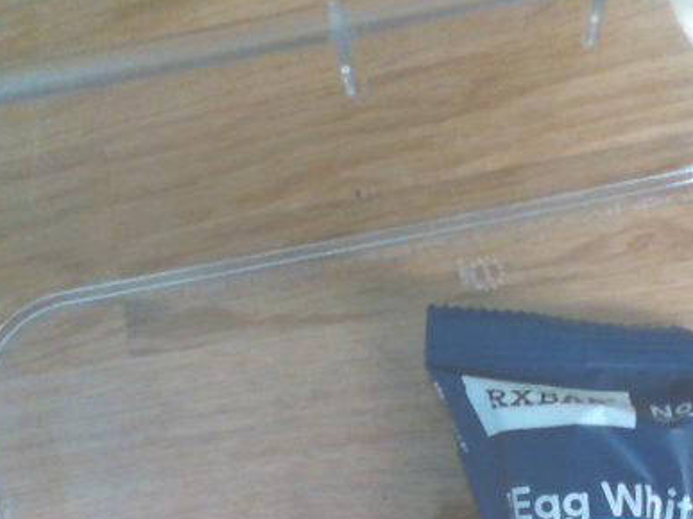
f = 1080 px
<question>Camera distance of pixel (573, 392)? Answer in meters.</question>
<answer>0.199</answer>
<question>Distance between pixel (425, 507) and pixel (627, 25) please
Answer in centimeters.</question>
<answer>11.3</answer>
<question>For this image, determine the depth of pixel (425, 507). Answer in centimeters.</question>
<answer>22.3</answer>
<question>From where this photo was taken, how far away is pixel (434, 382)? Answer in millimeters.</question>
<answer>209</answer>
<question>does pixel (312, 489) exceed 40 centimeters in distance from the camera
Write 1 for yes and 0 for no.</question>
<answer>0</answer>
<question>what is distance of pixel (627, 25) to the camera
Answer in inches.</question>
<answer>9.5</answer>
